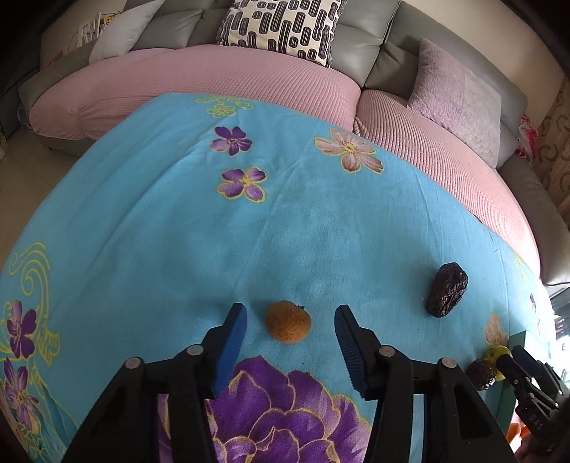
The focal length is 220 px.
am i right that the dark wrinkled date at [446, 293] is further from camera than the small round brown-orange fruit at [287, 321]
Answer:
Yes
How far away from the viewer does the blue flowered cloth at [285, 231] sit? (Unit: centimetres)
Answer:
Roughly 16.0 centimetres
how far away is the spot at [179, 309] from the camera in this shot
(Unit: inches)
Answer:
Roughly 4.6 inches
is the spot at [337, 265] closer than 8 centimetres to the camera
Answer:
No
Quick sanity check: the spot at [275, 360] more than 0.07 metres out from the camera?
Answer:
Yes
